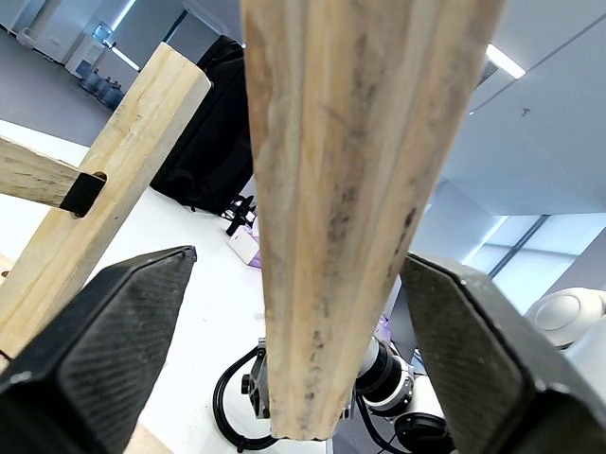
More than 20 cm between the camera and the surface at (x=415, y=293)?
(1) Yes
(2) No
2
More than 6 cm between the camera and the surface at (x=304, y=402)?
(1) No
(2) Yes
2
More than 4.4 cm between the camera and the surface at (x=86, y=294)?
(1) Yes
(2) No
1
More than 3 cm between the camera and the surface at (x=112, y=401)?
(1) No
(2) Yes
2
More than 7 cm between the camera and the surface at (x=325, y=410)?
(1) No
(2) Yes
2
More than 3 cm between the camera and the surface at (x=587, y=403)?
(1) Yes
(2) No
1
